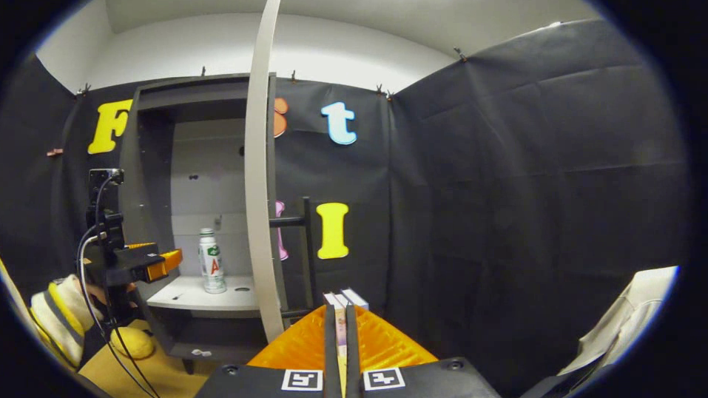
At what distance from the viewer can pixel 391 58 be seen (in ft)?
5.173

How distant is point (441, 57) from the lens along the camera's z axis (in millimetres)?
1925

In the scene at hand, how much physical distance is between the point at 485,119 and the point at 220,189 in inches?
39.18

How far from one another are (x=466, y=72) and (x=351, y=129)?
661 millimetres

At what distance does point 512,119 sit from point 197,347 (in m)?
1.287

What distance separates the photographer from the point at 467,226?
841mm

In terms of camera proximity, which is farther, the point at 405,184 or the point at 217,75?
the point at 405,184

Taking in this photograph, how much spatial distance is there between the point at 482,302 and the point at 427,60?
7.214 feet

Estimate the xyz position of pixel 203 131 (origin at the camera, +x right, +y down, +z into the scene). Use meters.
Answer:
(-0.541, -0.282, 0.704)

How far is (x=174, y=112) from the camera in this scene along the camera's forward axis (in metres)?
0.526

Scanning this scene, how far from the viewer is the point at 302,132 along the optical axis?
1068mm

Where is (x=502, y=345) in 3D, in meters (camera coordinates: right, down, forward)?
(0.567, 0.612, 0.586)

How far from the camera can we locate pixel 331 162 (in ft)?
3.680

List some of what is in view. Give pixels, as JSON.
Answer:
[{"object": "bottle", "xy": [211, 261]}]

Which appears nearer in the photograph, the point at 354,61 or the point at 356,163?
the point at 356,163

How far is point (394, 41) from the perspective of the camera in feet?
5.519

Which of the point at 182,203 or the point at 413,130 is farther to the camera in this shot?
the point at 413,130

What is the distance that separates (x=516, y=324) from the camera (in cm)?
57.1
